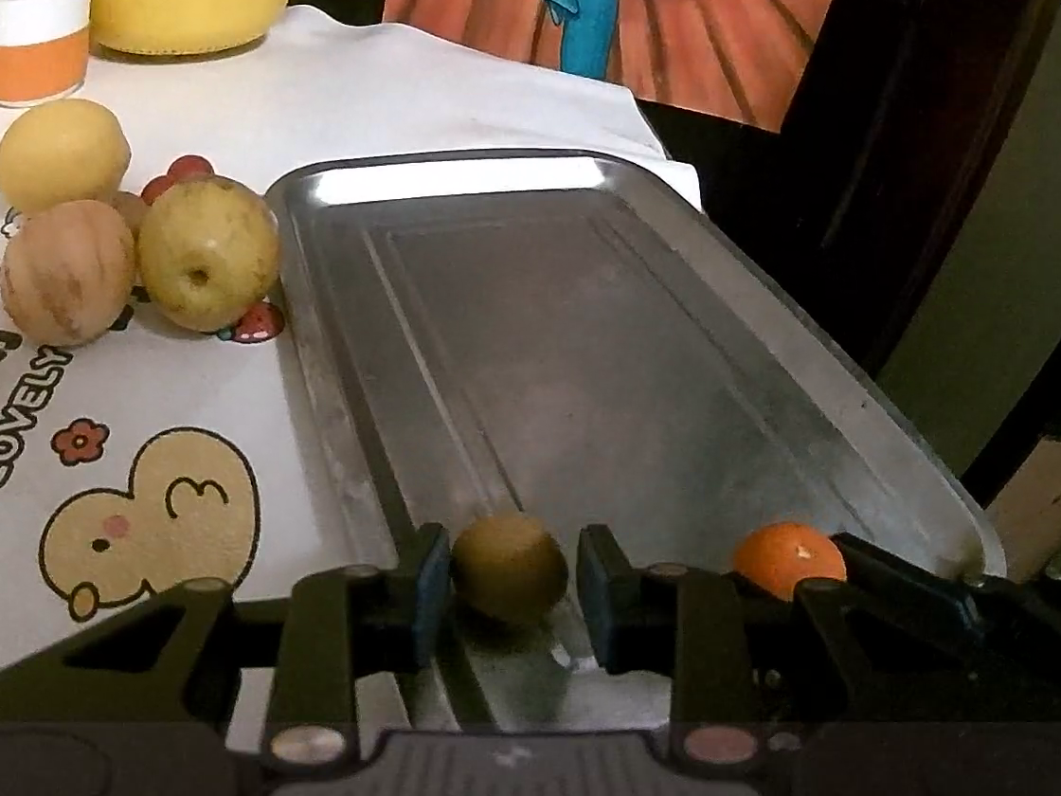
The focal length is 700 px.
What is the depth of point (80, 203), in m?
0.195
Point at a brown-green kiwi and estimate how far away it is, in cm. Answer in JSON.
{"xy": [508, 567], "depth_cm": 15.1}
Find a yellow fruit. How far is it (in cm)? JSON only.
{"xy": [59, 153], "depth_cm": 23.7}
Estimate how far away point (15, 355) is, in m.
0.199
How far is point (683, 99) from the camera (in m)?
0.926
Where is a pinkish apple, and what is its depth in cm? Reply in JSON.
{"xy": [66, 274], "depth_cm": 18.6}
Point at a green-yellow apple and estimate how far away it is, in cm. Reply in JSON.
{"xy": [209, 254], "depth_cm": 20.2}
